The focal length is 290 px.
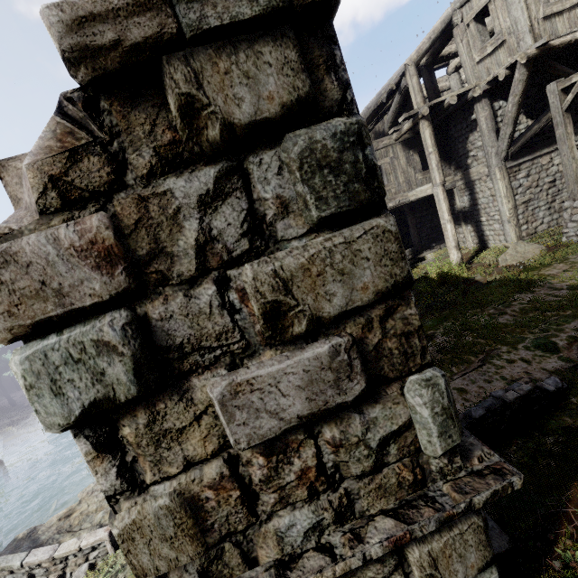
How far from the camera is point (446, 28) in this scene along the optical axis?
10.6 m

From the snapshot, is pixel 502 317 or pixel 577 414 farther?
pixel 502 317

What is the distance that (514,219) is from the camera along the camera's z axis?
36.7 ft

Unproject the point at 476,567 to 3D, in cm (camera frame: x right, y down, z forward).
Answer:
(153, 228, 236)

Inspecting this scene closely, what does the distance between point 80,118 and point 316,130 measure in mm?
1390

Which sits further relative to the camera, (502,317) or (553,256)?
(553,256)

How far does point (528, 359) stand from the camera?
527cm

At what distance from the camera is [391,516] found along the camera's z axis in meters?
2.17

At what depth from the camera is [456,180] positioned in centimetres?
1334

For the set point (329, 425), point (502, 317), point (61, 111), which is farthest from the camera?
point (502, 317)

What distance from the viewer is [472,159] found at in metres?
12.1

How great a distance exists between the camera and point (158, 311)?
1858 mm

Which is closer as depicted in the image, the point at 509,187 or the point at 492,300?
the point at 492,300

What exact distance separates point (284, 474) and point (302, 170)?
6.95 ft

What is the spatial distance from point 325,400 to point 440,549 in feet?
5.27

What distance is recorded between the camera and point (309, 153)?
1.81 metres

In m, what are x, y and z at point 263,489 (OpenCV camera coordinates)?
(-0.19, 1.46, 2.09)

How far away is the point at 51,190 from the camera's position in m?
1.70

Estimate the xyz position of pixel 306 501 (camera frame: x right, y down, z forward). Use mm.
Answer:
(131, 1584, 2152)

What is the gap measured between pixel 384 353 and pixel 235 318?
110 cm

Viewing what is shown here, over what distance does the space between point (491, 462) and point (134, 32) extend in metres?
3.77

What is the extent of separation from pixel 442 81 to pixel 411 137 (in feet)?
24.3

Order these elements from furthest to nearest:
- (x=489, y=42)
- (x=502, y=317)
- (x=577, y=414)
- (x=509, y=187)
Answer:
(x=509, y=187)
(x=489, y=42)
(x=502, y=317)
(x=577, y=414)
